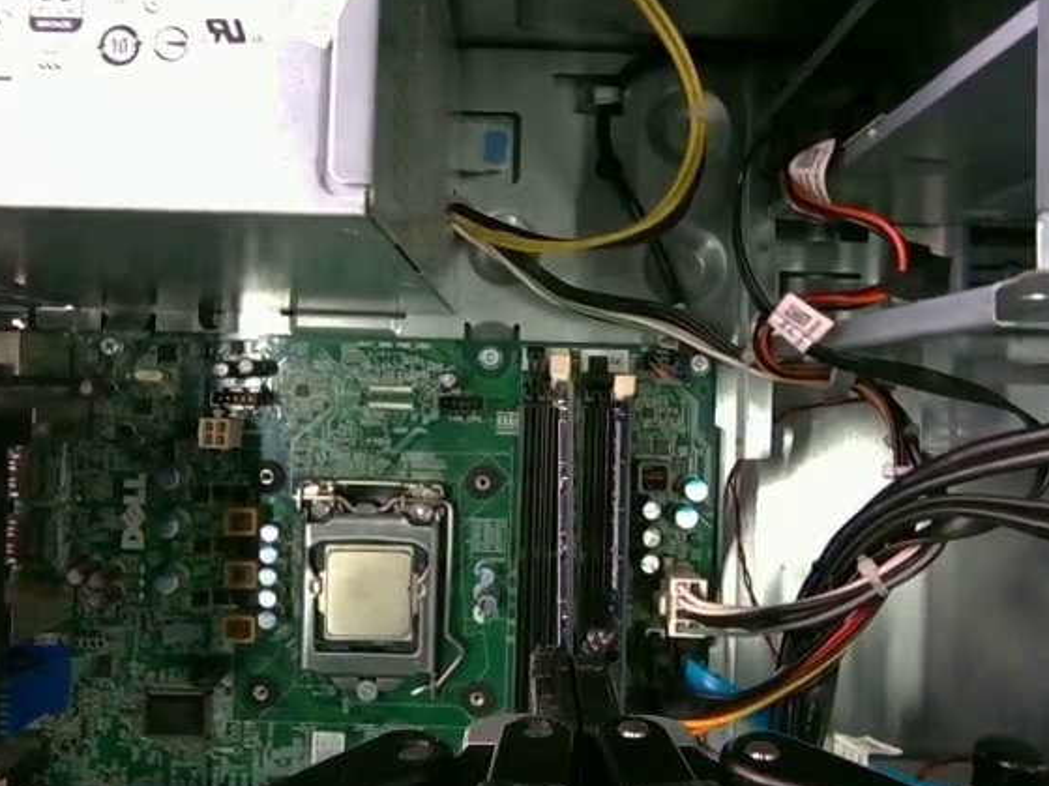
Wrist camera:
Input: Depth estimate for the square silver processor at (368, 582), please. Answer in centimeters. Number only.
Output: 25
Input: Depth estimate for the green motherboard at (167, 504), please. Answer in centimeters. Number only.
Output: 26
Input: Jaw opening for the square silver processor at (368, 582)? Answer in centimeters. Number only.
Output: 3
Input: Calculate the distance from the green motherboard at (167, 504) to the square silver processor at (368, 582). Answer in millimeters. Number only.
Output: 76
